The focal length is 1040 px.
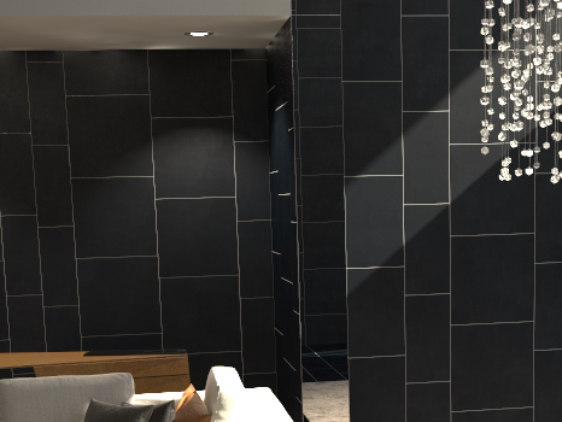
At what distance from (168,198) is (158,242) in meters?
0.33

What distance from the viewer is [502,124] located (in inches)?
233

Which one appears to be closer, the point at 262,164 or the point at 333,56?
the point at 333,56

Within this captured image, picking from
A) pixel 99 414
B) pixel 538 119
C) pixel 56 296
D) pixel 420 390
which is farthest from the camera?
pixel 56 296

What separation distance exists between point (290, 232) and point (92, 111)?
5.88ft

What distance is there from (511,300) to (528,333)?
0.24 m

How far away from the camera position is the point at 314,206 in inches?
252

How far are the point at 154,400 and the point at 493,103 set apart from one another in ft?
9.14

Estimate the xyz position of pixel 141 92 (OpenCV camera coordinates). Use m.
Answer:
(-0.97, -0.81, 7.55)

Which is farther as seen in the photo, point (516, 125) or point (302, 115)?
point (302, 115)

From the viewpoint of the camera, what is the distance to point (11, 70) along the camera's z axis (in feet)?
24.4

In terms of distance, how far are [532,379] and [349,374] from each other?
3.95 ft

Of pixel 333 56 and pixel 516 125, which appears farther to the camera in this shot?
pixel 333 56

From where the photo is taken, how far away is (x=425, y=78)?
21.3 ft

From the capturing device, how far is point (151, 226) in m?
7.55

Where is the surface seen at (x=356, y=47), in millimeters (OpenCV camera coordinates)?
(453, -954, 6430)

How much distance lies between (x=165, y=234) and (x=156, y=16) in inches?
71.3

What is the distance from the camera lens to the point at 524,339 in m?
6.57

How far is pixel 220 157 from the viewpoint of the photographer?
25.0 ft

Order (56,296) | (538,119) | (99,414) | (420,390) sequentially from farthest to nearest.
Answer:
(56,296) > (420,390) > (538,119) > (99,414)

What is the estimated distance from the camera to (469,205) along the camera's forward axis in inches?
257

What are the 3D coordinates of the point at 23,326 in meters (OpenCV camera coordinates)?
(-1.84, 0.83, 7.43)

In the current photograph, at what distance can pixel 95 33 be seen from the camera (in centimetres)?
683
